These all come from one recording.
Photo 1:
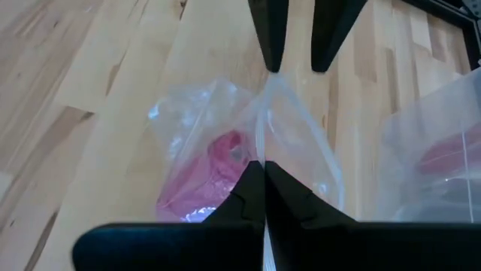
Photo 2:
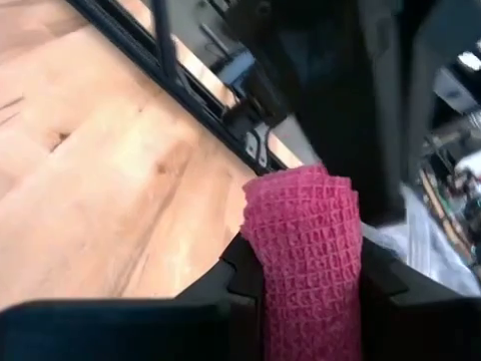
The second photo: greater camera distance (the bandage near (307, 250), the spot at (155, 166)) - The spot at (155, 166)
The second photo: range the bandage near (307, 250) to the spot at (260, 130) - 54.3 cm
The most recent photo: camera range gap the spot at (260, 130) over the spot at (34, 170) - 30.3 cm
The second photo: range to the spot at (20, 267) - 25.5 cm
